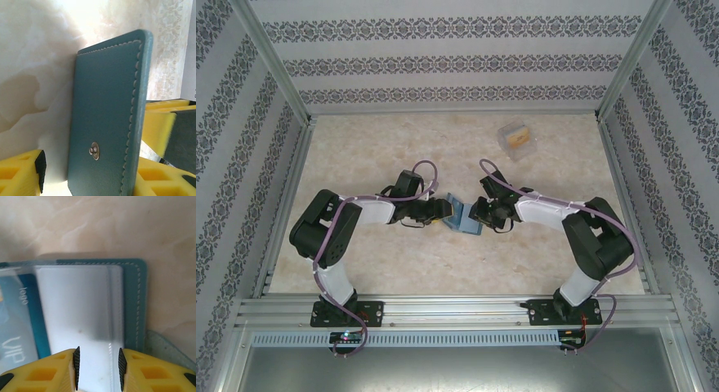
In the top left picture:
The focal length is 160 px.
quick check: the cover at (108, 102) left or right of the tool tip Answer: Relative to the end effector, the cover at (108, 102) falls on the right.
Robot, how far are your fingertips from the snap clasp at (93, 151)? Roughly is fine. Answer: Right now, the snap clasp at (93, 151) is 1 cm from the gripper tips.
